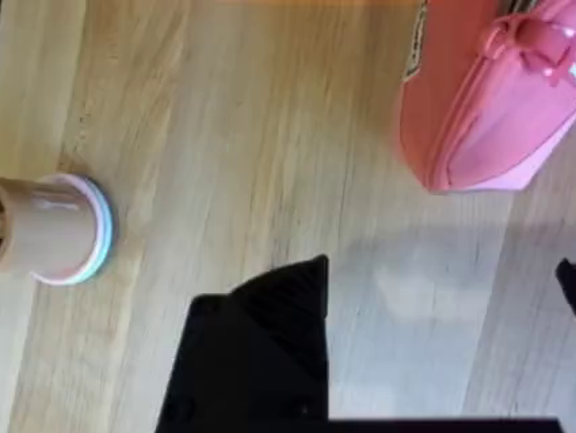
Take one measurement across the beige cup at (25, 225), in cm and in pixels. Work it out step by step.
Actual span ≈ 5.5 cm
Opposite edges: (21, 270), (30, 182)
Apparent span = √((30 - 21)² + (270 - 182)²) = 88 px
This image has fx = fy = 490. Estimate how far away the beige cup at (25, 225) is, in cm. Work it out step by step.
Distance = focal length · actual span / apparent span = 490 · 5.5 / 88 = 30.6 cm
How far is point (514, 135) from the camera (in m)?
0.208
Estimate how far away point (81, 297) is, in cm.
35.9
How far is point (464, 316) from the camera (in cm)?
27.2
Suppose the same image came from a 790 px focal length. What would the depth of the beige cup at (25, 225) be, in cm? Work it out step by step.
Distance = focal length · actual span / apparent span = 790 · 5.5 / 88 = 49.4 cm
